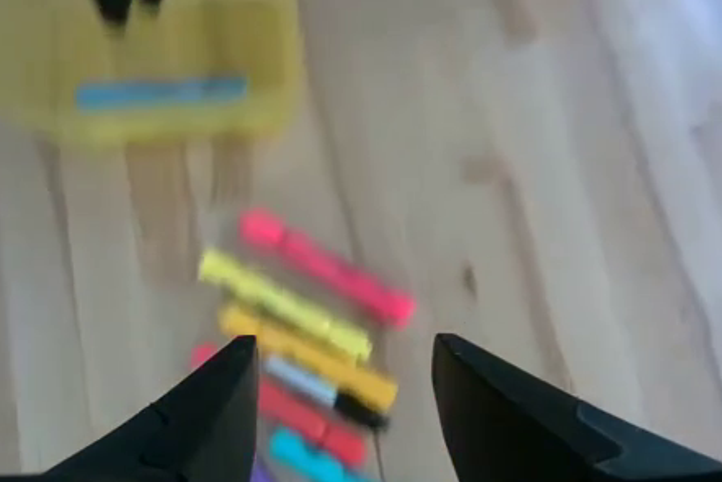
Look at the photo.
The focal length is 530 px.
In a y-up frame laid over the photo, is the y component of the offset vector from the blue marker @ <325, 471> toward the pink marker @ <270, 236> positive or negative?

Positive.

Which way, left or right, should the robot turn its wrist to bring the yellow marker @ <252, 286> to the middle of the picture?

Left.

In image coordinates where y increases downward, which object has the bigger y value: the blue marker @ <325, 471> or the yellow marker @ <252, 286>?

The blue marker.

